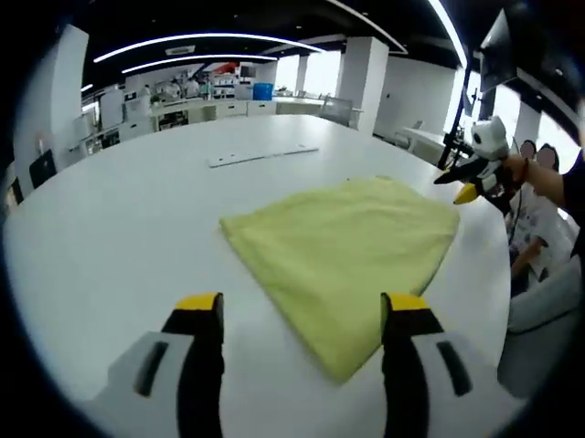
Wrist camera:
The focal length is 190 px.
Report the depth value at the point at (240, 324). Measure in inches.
Estimated at 5.3 in.
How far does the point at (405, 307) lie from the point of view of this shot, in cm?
8.3 cm or so.
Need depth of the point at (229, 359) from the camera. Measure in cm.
Its depth is about 10.9 cm.
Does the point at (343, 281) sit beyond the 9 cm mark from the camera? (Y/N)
Y
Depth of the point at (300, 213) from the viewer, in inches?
Looks like 10.5 in.
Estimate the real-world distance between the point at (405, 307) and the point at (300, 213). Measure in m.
About 0.198 m apart.
